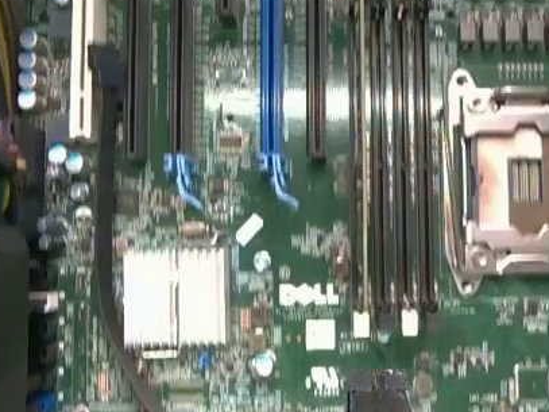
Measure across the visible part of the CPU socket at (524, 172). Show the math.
Actual span ≈ 8.5 cm
Endpoints: (523, 87), (527, 273)
Span in pixels = √((527 - 523)² + (273 - 87)²) = 186 px
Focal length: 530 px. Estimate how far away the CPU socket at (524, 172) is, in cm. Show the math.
Depth = focal length · actual span / span in pixels = 530 · 8.5 / 186 = 24.2 cm
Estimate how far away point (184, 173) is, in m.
0.228
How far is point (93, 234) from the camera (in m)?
0.232
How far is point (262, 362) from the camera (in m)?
0.237
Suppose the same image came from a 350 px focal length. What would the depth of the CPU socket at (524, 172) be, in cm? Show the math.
Depth = focal length · actual span / span in pixels = 350 · 8.5 / 186 = 16.0 cm
